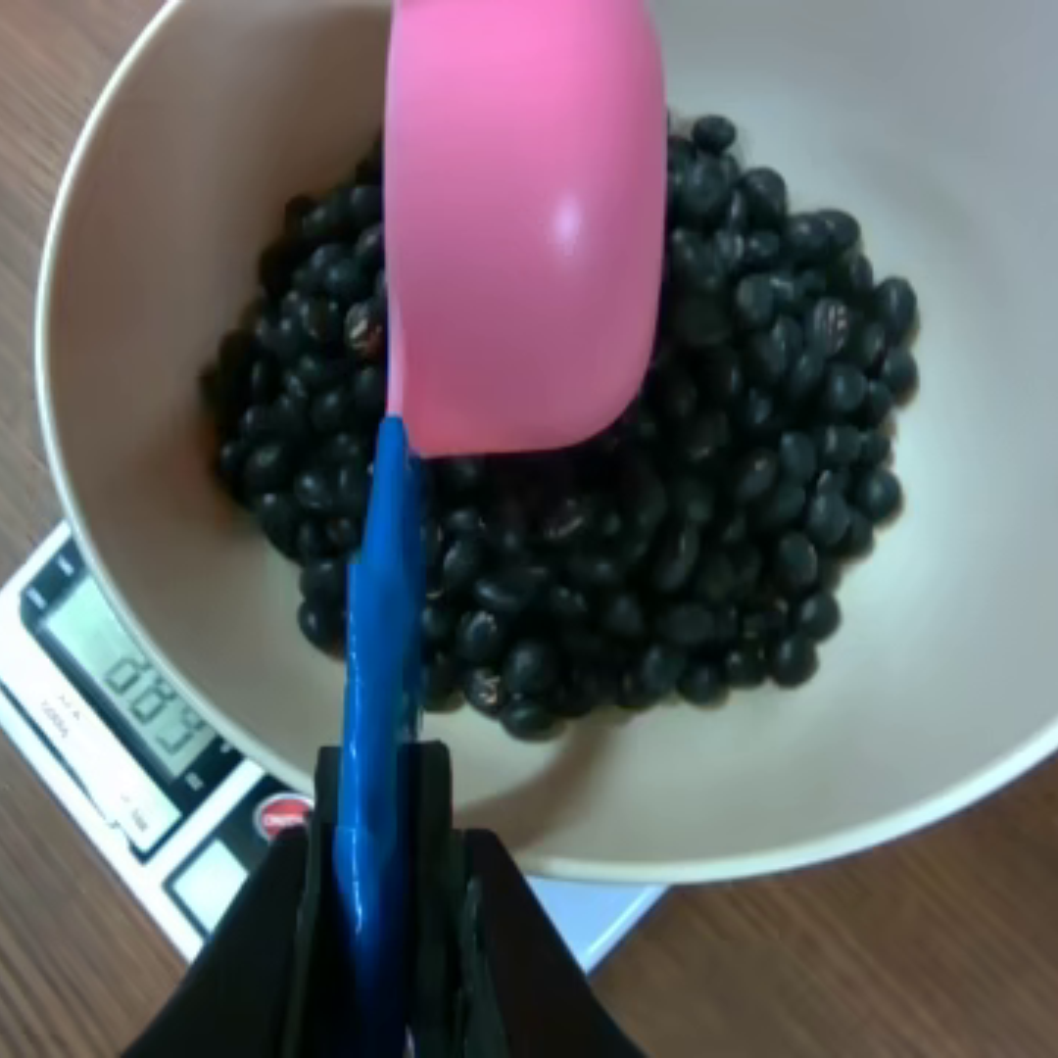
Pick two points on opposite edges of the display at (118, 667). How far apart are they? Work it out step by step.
True size: about 4.9 cm
Opposite edges: (62, 603), (195, 757)
Size in the image = sqrt((195 - 62)^2 + (757 - 603)^2) = 203 px
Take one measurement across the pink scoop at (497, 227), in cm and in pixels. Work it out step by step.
True size: about 3.6 cm
Opposite edges: (386, 227), (662, 227)
Size in the image = 662 - 386 = 276 px
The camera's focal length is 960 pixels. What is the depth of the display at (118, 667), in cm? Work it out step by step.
Depth = focal length * true size / size in the image = 960 * 4.9 / 203 = 23.2 cm
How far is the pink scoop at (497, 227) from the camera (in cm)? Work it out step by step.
Depth = focal length * true size / size in the image = 960 * 3.6 / 276 = 12.5 cm
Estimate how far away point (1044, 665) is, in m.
0.12
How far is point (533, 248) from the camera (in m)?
0.12
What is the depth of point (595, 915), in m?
0.18
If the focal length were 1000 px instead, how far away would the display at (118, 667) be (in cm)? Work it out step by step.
Depth = focal length * true size / size in the image = 1000 * 4.9 / 203 = 24.1 cm
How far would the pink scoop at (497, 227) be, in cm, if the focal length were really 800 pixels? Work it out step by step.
Depth = focal length * true size / size in the image = 800 * 3.6 / 276 = 10.4 cm
